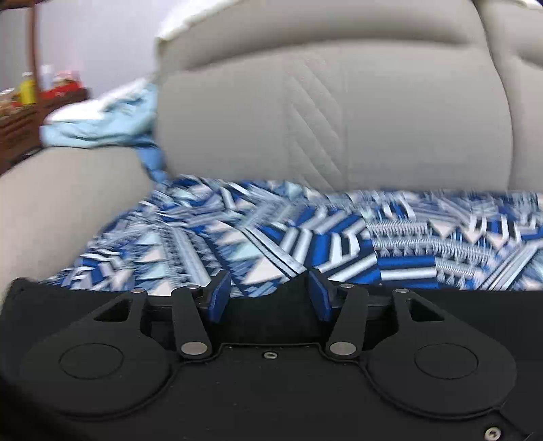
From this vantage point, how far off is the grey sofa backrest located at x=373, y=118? 31.9 cm
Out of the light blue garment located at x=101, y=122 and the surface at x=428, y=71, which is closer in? the surface at x=428, y=71
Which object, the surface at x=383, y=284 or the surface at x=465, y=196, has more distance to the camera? the surface at x=465, y=196
